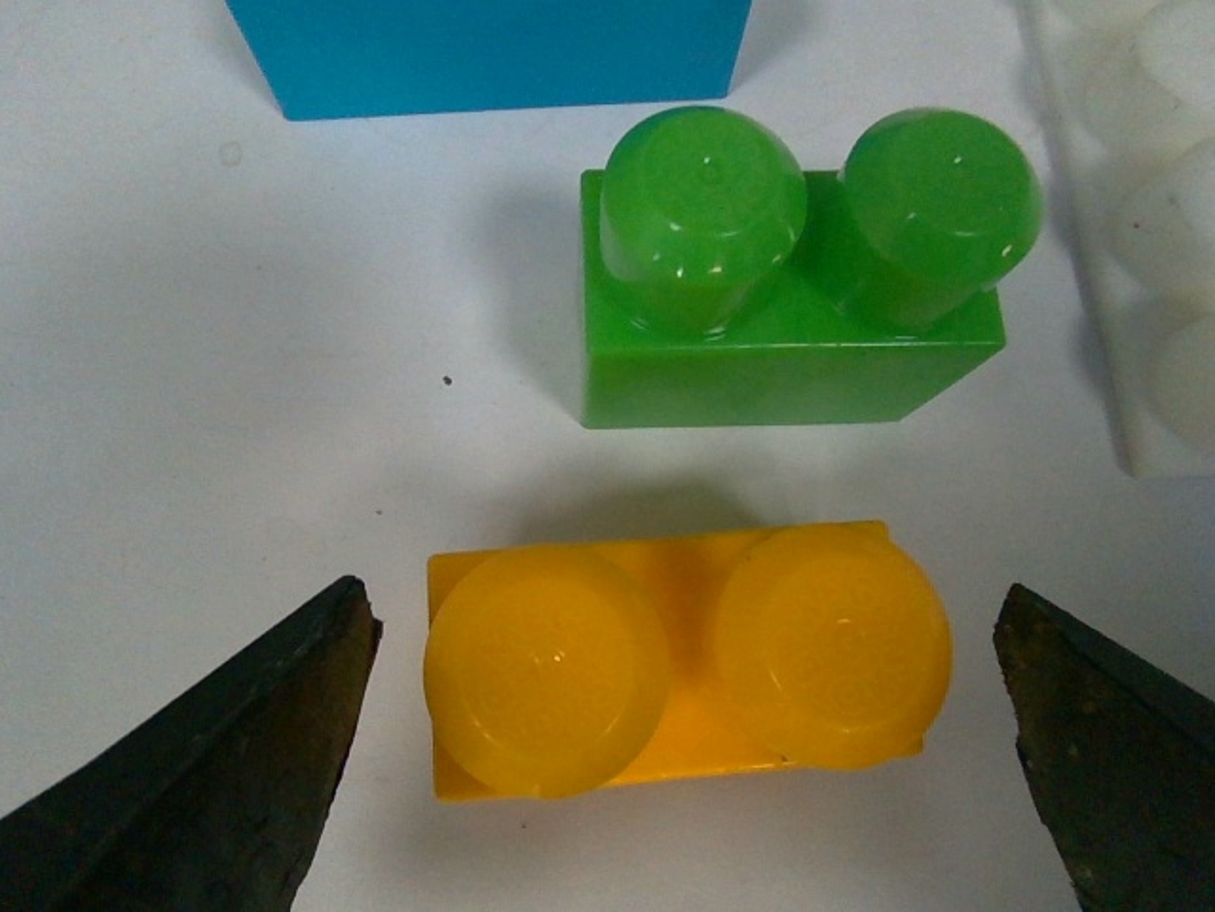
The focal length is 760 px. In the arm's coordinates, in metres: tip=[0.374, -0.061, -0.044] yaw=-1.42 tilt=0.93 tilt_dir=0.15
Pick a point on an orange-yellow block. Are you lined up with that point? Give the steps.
Orange-yellow block: at (610, 664)
Spot straight below the gripper: (682, 604)
Gap right in the picture ≈ -0.010 m
Gap up in the picture ≈ -0.013 m
Picture right, in the arm's axes = (cos(yaw), sin(yaw)) = (cos(-1.42), sin(-1.42)) = (0.150, -0.989)
Picture up, in the arm's axes = (-sin(yaw), cos(yaw)) = (0.989, 0.150)
Move = gap right * picture right + gap up * picture up = -0.010 * (0.150, -0.989) + (-0.013) * (0.989, 0.150) = (-0.014, 0.008) m
Goal = tip + move = (0.374, -0.061) + (-0.014, 0.008) = (0.360, -0.053) m
Distance to move = sqrt((-0.014)^2 + 0.008^2) = 0.016 m
Lined up (within 0.02 m)? 0.016 < 0.02, so yes
